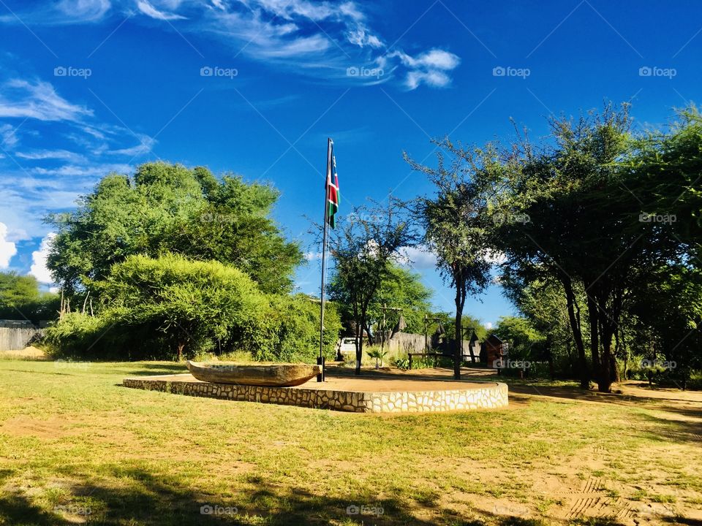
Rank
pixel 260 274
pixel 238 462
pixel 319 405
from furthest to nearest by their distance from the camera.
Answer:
1. pixel 260 274
2. pixel 319 405
3. pixel 238 462

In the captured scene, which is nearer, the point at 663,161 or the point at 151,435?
the point at 151,435

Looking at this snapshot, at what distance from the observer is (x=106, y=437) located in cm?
823

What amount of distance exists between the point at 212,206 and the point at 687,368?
3177 cm

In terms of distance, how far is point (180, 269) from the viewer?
28688 millimetres

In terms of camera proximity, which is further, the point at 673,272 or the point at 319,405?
the point at 673,272

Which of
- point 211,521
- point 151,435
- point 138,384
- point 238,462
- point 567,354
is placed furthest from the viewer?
point 567,354

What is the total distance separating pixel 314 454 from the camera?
7.79 meters

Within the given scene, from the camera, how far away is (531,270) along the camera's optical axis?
21.0 meters

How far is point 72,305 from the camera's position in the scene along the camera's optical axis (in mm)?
42844

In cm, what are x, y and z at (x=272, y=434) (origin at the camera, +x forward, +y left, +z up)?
(895, 140, -305)

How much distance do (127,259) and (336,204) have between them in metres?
20.3

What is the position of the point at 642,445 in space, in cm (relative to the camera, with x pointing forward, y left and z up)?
(933, -540, -338)

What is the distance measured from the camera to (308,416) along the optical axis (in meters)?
10.6

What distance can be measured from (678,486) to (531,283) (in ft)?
55.5

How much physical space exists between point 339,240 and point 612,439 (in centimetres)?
1567

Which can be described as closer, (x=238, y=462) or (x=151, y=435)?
(x=238, y=462)

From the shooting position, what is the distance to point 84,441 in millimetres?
7867

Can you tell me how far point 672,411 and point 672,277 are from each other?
24.3 feet

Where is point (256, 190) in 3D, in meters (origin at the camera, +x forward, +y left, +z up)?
(44.41, 8.36, 6.42)

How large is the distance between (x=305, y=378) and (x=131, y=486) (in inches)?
271

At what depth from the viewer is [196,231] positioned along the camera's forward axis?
119 feet

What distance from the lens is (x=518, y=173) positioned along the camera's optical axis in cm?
1970
